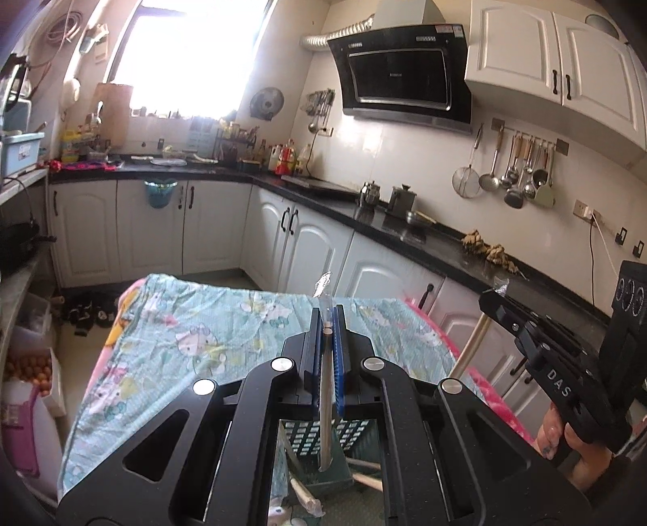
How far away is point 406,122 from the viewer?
1.281m

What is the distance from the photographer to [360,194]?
130.3 centimetres

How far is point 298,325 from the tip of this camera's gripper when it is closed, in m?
0.420

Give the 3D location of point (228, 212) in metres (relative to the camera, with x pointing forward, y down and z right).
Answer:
(1.422, -0.277, -0.575)

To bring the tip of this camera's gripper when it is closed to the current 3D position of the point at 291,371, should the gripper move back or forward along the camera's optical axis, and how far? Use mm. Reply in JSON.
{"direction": "back", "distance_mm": 54}

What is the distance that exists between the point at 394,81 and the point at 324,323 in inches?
58.13

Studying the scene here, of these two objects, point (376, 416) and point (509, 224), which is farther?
point (509, 224)

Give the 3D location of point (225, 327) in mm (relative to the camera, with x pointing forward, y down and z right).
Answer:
(461, 138, -195)

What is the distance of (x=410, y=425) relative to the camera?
0.051 meters

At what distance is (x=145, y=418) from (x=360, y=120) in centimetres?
181.4

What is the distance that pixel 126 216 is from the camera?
99.0cm

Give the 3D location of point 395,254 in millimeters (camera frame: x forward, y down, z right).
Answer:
(823, -13, 246)

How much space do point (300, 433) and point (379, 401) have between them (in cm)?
21.0

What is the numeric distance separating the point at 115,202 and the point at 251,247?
88.6 cm

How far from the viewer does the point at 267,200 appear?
1353 mm

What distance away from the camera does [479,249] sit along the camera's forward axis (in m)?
0.933

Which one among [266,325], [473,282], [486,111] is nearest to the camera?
[266,325]

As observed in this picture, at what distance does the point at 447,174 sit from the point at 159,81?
6.569ft

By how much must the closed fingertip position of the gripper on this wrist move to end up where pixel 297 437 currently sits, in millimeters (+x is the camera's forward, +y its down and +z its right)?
(89, 160, -28)

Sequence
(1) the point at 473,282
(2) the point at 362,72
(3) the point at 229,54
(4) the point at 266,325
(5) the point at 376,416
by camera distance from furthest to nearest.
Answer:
(3) the point at 229,54, (2) the point at 362,72, (1) the point at 473,282, (4) the point at 266,325, (5) the point at 376,416

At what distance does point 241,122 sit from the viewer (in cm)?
168.7

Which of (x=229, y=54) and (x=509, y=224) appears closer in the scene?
(x=509, y=224)

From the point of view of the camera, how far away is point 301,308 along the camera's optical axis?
592mm

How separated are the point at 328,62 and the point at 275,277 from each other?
5.999ft

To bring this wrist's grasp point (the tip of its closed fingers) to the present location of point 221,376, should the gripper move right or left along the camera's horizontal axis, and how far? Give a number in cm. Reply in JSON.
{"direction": "left", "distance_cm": 16.5}

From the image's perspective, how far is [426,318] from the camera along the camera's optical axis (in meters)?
0.693

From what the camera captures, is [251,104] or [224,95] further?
[251,104]
